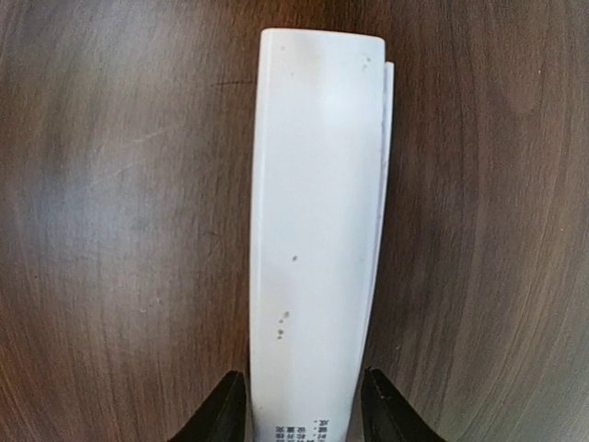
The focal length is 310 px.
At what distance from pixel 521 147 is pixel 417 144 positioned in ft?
0.162

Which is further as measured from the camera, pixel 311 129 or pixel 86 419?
pixel 86 419

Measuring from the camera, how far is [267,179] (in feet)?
0.215

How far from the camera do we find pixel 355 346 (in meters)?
0.073

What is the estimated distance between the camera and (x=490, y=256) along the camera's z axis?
104 mm

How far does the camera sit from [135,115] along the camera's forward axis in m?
0.085

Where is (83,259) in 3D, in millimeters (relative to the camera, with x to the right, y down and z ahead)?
(-74, 14, 89)

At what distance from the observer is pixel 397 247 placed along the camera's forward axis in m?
0.099

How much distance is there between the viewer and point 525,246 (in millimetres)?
106

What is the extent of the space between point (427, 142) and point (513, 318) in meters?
0.088

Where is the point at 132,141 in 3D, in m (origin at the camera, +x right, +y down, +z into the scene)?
(-0.052, -0.024, 0.086)

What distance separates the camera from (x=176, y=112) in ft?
0.283

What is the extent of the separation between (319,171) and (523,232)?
0.096 metres

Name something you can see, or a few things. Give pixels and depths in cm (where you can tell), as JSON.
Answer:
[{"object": "remote", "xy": [314, 229], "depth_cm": 6.7}, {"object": "thinner white strip", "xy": [386, 138]}]

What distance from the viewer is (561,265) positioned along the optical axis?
0.110 meters

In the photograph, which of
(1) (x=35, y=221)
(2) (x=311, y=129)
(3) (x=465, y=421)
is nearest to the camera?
(2) (x=311, y=129)

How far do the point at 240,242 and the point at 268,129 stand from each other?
0.136ft
